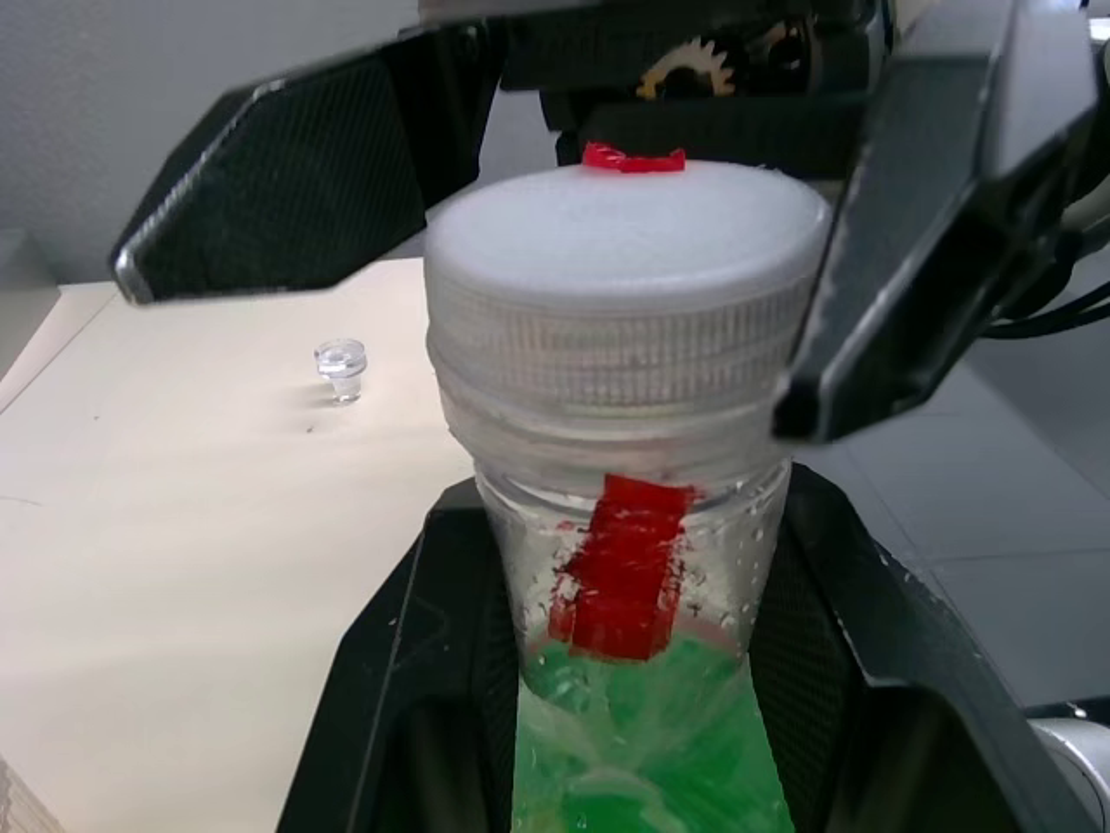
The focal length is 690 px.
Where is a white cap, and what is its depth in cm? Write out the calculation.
Position in the image: (552, 313)
Edges: (431, 324), (810, 281)
Apparent size = √((810 − 431)² + (324 − 281)²) = 381 px
True size ≈ 3.1 cm
Distance = focal length × true size ÷ apparent size = 690 × 3.1 ÷ 381 = 5.6 cm
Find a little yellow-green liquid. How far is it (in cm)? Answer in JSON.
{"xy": [646, 747], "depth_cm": 7.7}
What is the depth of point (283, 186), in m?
0.07
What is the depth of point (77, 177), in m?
0.57
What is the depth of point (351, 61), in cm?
7.9
